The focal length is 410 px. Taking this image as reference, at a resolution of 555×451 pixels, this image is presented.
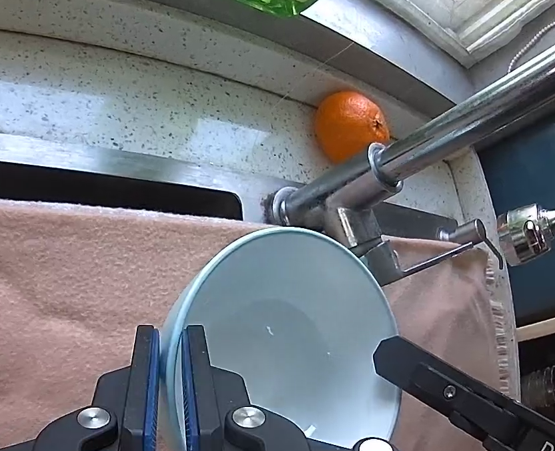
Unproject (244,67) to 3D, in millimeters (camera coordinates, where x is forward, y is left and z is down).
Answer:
(339, 24, -138)

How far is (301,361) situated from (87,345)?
0.101 metres

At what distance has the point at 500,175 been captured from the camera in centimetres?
55.3

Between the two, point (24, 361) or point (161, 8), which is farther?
point (161, 8)

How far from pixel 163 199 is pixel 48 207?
9.2 centimetres

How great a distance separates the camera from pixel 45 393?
0.505 ft

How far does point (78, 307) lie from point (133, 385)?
11.5 cm

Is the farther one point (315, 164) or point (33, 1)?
point (315, 164)

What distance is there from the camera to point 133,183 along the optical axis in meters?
0.256

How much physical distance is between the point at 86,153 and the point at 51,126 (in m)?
0.032

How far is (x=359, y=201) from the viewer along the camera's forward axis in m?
0.272

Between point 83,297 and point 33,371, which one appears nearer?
point 33,371

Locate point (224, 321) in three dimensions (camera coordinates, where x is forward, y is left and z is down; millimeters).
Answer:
(153, 19, 37)

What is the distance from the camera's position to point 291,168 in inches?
14.18

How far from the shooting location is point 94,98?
0.862ft

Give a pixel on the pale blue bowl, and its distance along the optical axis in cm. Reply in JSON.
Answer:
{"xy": [284, 314], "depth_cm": 17.0}

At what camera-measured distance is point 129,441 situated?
0.069 meters

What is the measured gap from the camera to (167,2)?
26.7 cm
